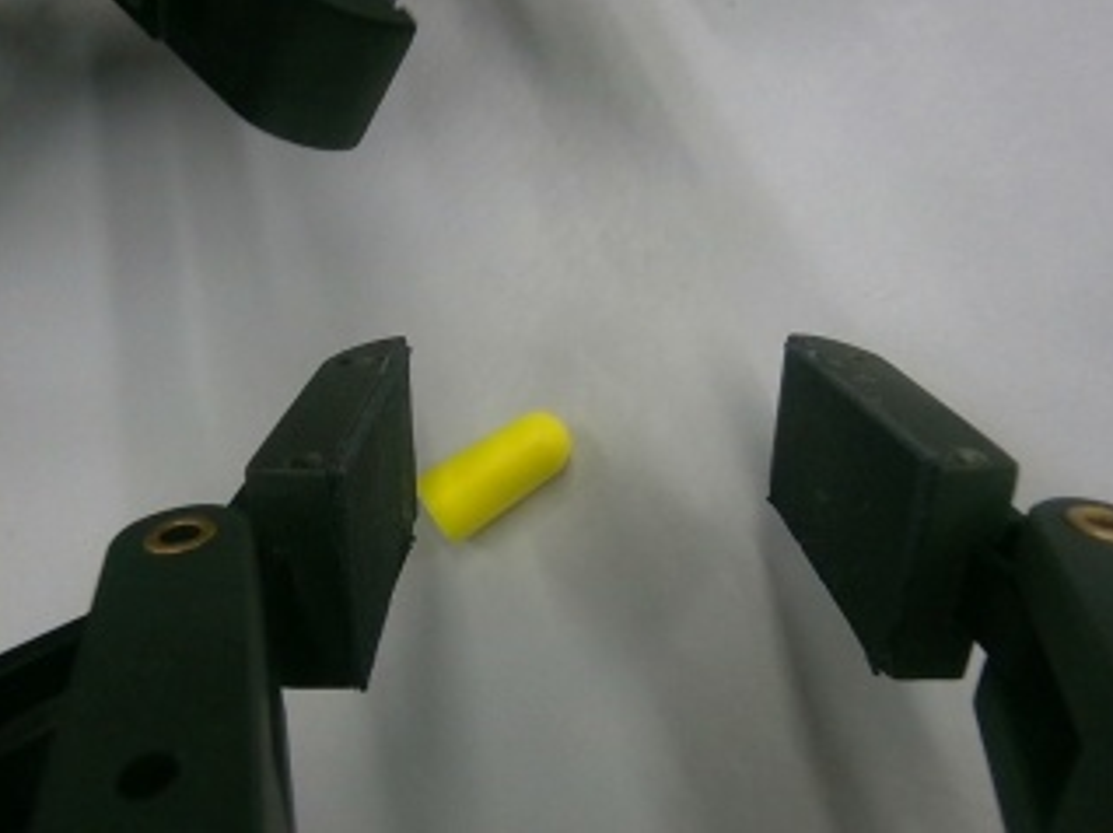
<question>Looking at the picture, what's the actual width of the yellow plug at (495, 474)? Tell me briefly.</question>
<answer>Probably around 11 mm.</answer>
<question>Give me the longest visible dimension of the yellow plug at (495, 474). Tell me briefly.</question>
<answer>I'd put the yellow plug at (495, 474) at 25 mm.</answer>
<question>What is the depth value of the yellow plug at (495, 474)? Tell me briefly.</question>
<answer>116 mm, roughly.</answer>
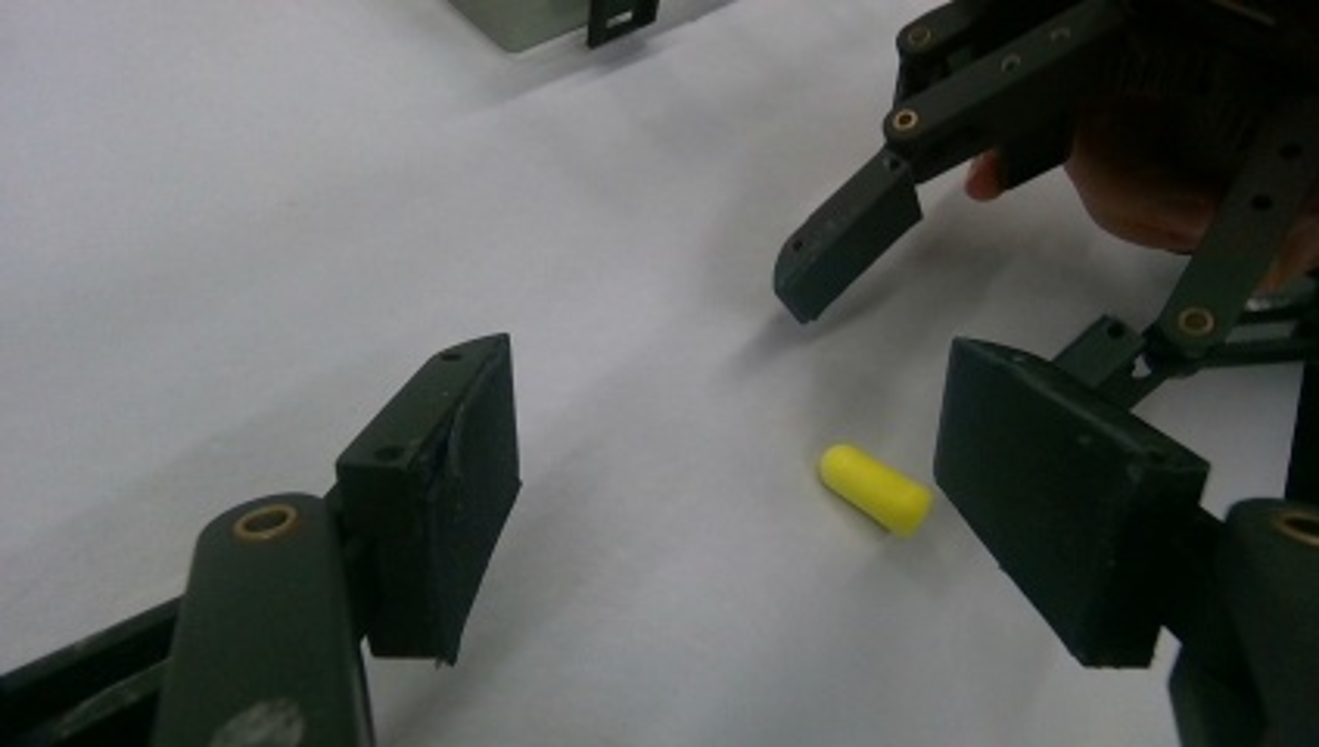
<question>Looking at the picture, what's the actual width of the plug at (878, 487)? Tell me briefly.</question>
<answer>Probably around 11 mm.</answer>
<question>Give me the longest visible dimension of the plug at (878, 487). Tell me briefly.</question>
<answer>I'd put the plug at (878, 487) at 26 mm.</answer>
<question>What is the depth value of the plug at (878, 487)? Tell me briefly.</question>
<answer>152 mm, roughly.</answer>
